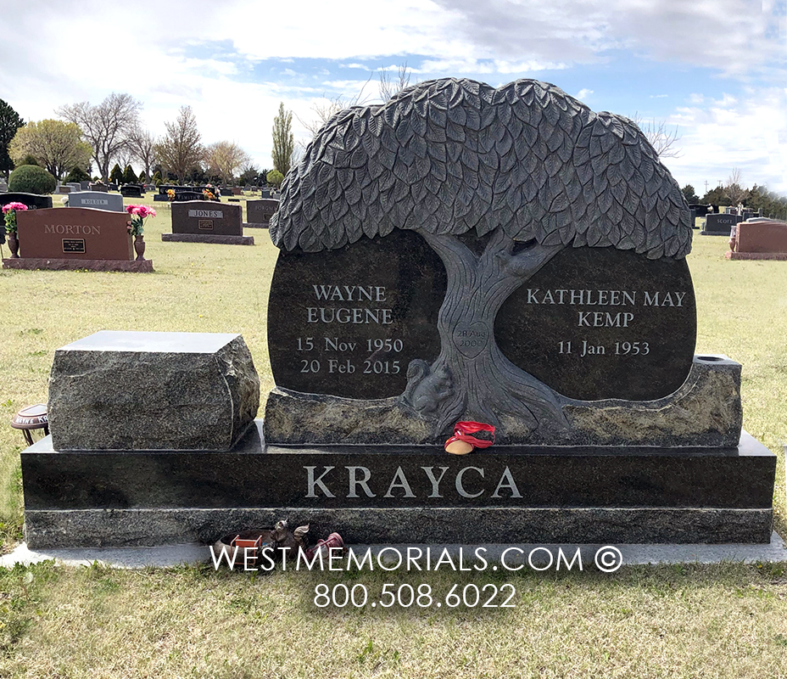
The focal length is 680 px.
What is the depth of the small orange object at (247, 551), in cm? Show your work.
Edges: (244, 537), (244, 570)
Physical size ≈ 17.0 cm
Size in the image = 570 - 537 = 33 px
Distance from the camera = focal length × physical size / size in the image = 680 × 17.0 / 33 = 350.3 cm
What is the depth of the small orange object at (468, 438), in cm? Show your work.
Edges: (445, 442), (494, 442)
Physical size ≈ 27.3 cm
Size in the image = 494 - 445 = 49 px
Distance from the camera = focal length × physical size / size in the image = 680 × 27.3 / 49 = 378.9 cm
